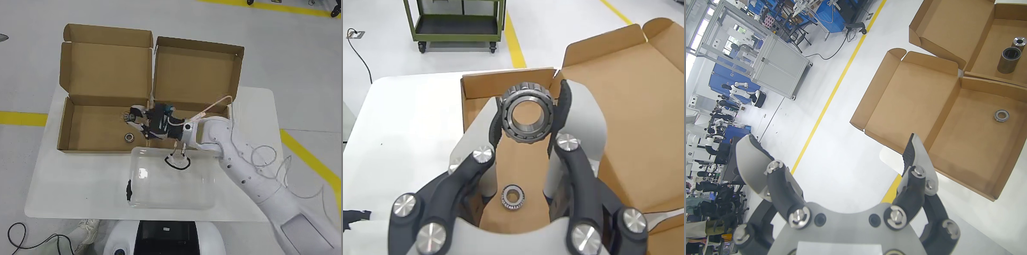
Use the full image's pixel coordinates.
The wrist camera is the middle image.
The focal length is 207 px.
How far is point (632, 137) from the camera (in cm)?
32.4
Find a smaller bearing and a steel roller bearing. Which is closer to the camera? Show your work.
Smaller bearing: pixel (513, 197), depth: about 32.9 cm
Steel roller bearing: pixel (527, 115), depth: about 44.3 cm
Depths: 32.9 < 44.3
Closer: smaller bearing
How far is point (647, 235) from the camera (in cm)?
6.1
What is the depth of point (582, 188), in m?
0.07
